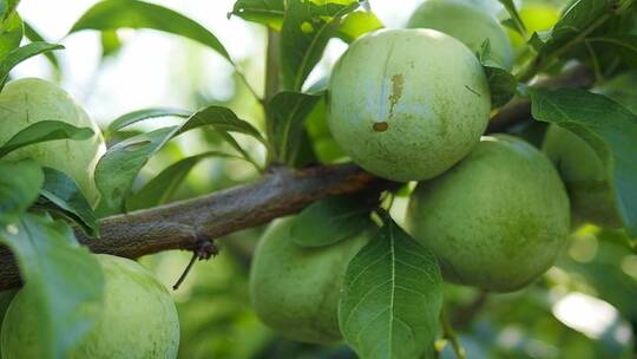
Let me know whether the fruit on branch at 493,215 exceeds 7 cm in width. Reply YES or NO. NO
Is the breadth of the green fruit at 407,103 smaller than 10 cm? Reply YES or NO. YES
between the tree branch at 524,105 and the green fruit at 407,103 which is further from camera The farther one is the tree branch.
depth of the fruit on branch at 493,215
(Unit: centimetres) Around 39.4 cm.
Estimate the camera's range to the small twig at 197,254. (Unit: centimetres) Approximately 38.5 cm.
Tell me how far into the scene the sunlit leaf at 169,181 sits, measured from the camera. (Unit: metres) About 0.439 m.
